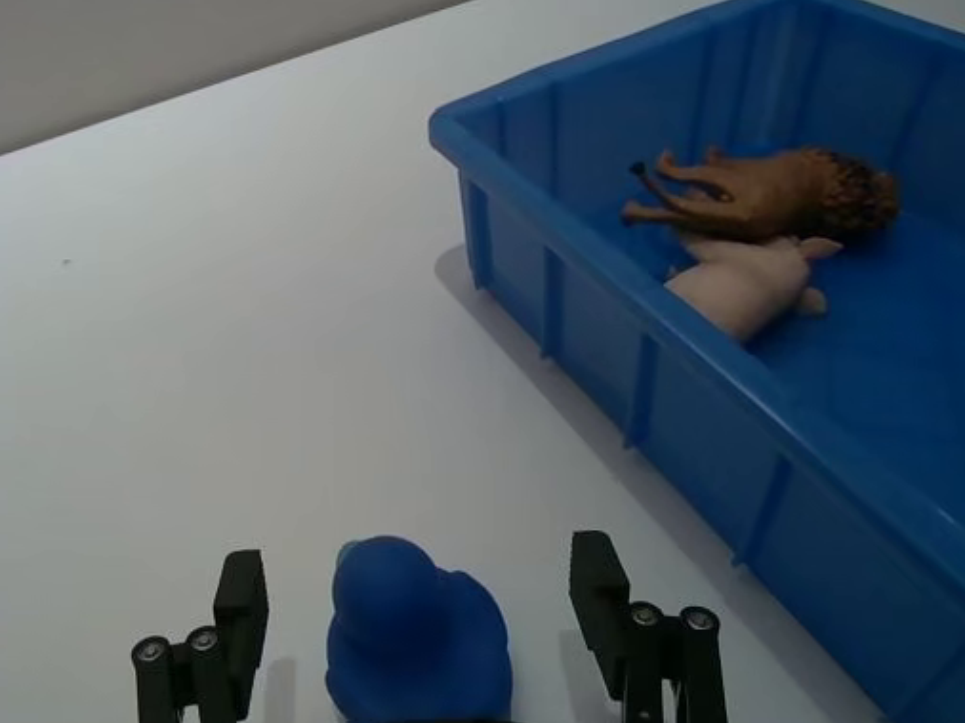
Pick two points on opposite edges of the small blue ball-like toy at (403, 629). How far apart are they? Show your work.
Physical size ≈ 4.3 cm
Endpoints: (328, 634), (503, 624)
Apparent size = √((503 - 328)² + (634 - 624)²) = 175 px
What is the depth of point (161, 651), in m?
0.156
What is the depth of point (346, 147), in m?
0.397
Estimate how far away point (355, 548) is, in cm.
17.7
